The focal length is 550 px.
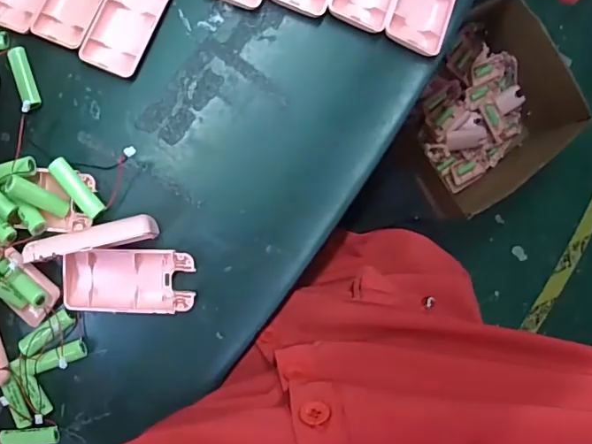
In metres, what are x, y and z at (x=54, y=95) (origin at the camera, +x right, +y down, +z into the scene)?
(-0.178, -0.095, 0.373)

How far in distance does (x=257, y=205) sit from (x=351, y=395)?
0.547 ft

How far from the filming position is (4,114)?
14.39 inches

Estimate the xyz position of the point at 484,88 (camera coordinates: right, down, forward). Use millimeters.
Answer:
(412, -273, 1096)

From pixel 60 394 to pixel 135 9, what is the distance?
300 mm

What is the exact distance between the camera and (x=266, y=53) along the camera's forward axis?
0.390 m

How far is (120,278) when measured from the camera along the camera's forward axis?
1.231 ft

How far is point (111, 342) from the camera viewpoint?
381mm

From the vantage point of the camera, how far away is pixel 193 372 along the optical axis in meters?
0.390

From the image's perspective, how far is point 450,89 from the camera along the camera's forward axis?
1068mm

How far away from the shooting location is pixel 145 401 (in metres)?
0.385

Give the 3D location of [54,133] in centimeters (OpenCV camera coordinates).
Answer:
(-17.7, -6.6, 37.4)

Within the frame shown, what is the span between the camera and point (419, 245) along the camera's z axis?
1.701ft

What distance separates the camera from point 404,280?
1.519ft
